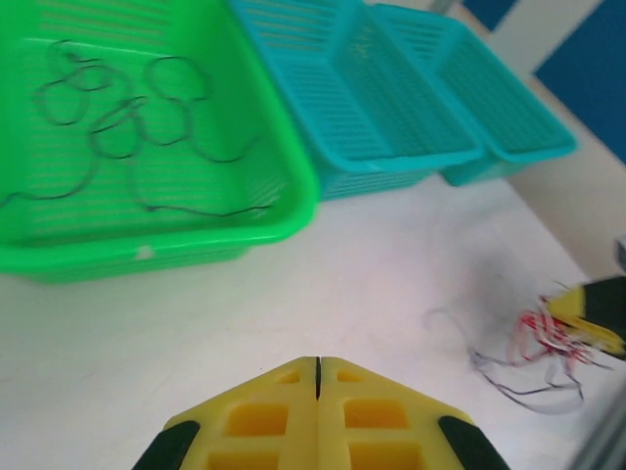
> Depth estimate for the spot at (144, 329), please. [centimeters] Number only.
30.6
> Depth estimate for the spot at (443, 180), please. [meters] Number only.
0.600
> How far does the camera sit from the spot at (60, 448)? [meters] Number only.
0.245
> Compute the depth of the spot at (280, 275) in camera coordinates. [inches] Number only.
15.1
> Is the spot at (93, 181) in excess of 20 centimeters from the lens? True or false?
true
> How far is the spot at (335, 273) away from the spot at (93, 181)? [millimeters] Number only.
251
